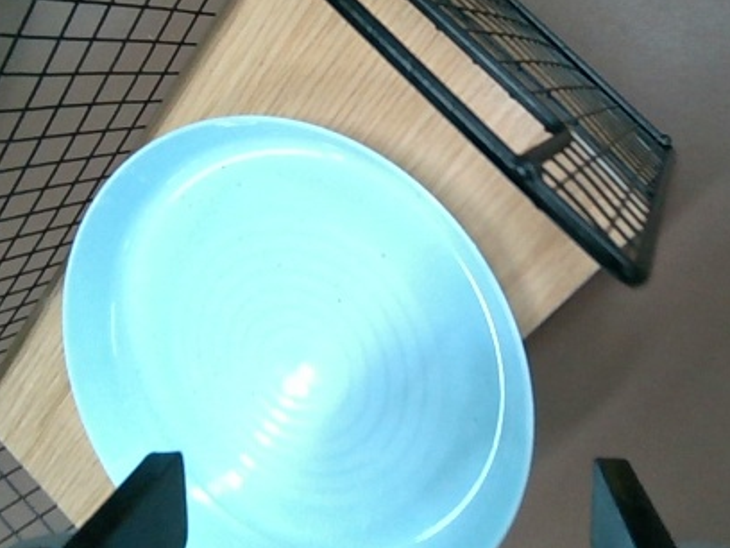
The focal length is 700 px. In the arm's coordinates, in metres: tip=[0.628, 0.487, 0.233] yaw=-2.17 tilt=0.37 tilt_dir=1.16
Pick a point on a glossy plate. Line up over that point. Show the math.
Glossy plate: pixel (283, 317)
Going straight down, the gripper lands at: (479, 368)
Gap right in the image: about -0.076 m
Gap up in the image: about 0.008 m
Image right, in the arm's axes = (cos(yaw), sin(yaw)) = (cos(-2.17), sin(-2.17)) = (-0.564, -0.826)
Image up, in the arm's axes = (-sin(yaw), cos(yaw)) = (0.826, -0.564)
Move = gap right * image right + gap up * image up = -0.076 * (-0.564, -0.826) + 0.008 * (0.826, -0.564) = (0.049, 0.058) m
Goal = tip + move = (0.628, 0.487) + (0.049, 0.058) = (0.677, 0.545) m
Length of the move = sqrt(0.049^2 + 0.058^2) = 0.076 m
Lined up already (within 0.02 m)? 0.076 >= 0.02, so no
